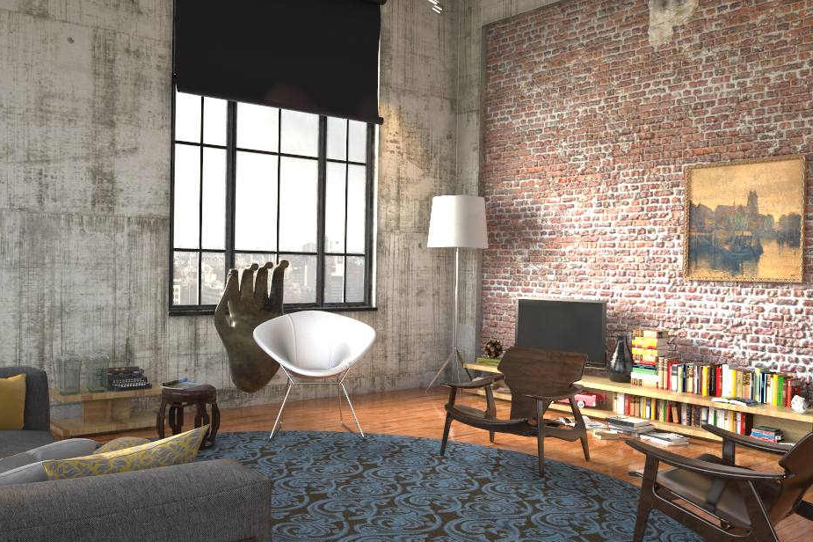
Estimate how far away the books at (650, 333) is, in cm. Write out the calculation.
Edges: (632, 332), (668, 333)
Physical size: about 34.2 cm
Size in pixels = sqrt((668 - 632)^2 + (333 - 332)^2) = 36 px
Focal length: about 780 px
Distance = focal length * physical size / size in pixels = 780 * 34.2 / 36 = 741.0 cm
